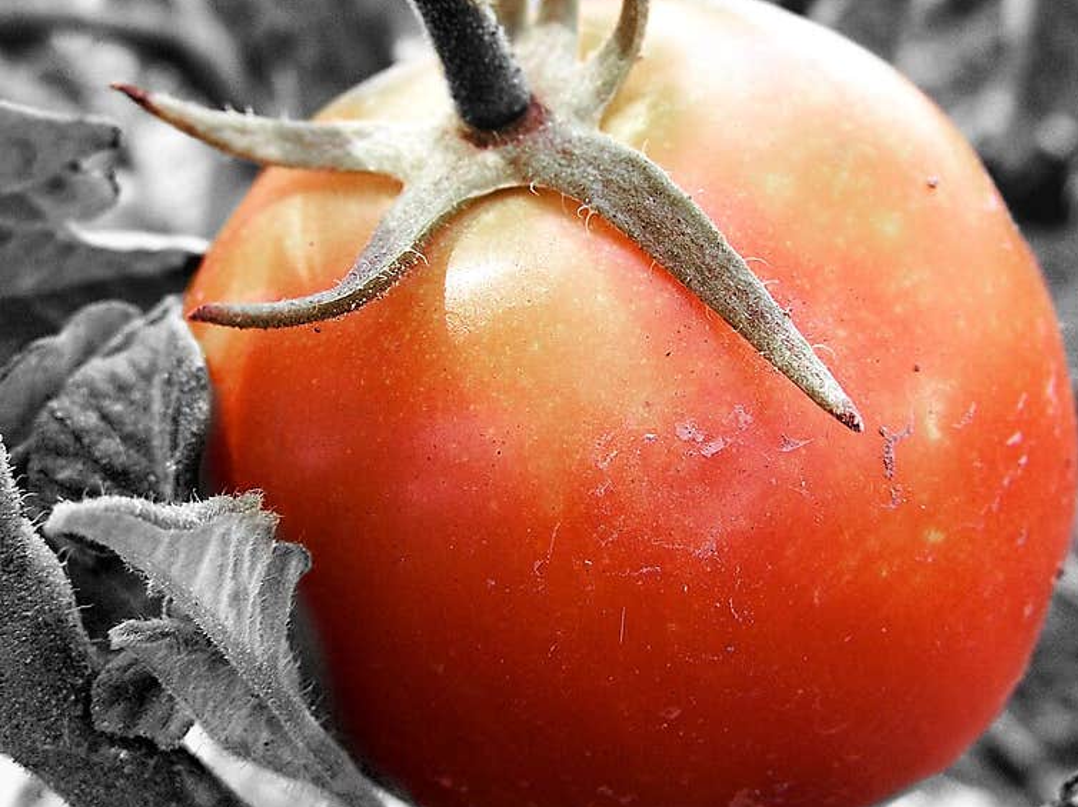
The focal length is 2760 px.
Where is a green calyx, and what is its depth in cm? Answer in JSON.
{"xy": [528, 142], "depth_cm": 20.5}
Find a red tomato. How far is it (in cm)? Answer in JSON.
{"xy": [666, 459], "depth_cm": 19.3}
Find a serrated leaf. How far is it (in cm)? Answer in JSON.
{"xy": [240, 627], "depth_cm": 19.0}
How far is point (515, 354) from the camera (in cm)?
19.5
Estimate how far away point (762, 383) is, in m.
0.195
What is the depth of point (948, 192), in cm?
20.9
